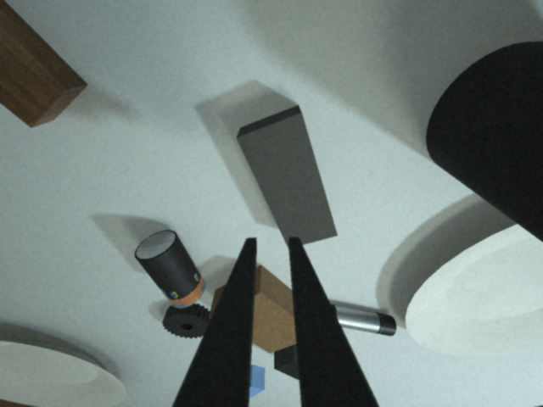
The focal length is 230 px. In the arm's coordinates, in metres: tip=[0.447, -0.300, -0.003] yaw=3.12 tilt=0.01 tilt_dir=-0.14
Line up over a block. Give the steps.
Block: at (288, 175)
Where the gripper would land: (272, 191)
Offset right in the image: about 0.010 m
Offset up in the image: about 0.012 m
Image right, in the arm's axes = (cos(yaw), sin(yaw)) = (cos(3.12), sin(3.12)) = (-1.000, 0.022)
Image up, in the arm's axes = (-sin(yaw), cos(yaw)) = (-0.022, -1.000)
Move = offset right * image right + offset up * image up = 0.010 * (-1.000, 0.022) + 0.012 * (-0.022, -1.000) = (-0.010, -0.012) m
Goal = tip + move = (0.447, -0.300) + (-0.010, -0.012) = (0.437, -0.312) m
Distance to move = sqrt((-0.010)^2 + (-0.012)^2) = 0.016 m
Lined up before moving (within 0.02 m)? 0.016 < 0.02, so yes
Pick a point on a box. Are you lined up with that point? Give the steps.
Box: at (269, 312)
Where the gripper would land: (272, 191)
Offset right in the image: about -0.005 m
Offset up in the image: about -0.119 m
Image right, in the arm's axes = (cos(yaw), sin(yaw)) = (cos(3.12), sin(3.12)) = (-1.000, 0.022)
Image up, in the arm's axes = (-sin(yaw), cos(yaw)) = (-0.022, -1.000)
Move = offset right * image right + offset up * image up = -0.005 * (-1.000, 0.022) + (-0.119) * (-0.022, -1.000) = (0.008, 0.119) m
Goal = tip + move = (0.447, -0.300) + (0.008, 0.119) = (0.455, -0.181) m
Distance to move = sqrt(0.008^2 + 0.119^2) = 0.119 m
Lined up (within 0.02 m)? 0.119 >= 0.02, so no
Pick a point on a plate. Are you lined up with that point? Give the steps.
Plate: at (484, 299)
Where the gripper would land: (272, 191)
Offset right in the image: about 0.214 m
Offset up in the image: about -0.142 m
Image right, in the arm's axes = (cos(yaw), sin(yaw)) = (cos(3.12), sin(3.12)) = (-1.000, 0.022)
Image up, in the arm's axes = (-sin(yaw), cos(yaw)) = (-0.022, -1.000)
Move = offset right * image right + offset up * image up = 0.214 * (-1.000, 0.022) + (-0.142) * (-0.022, -1.000) = (-0.211, 0.147) m
Goal = tip + move = (0.447, -0.300) + (-0.211, 0.147) = (0.236, -0.153) m
Distance to move = sqrt((-0.211)^2 + 0.147^2) = 0.257 m
Lined up (within 0.02 m)? 0.257 >= 0.02, so no
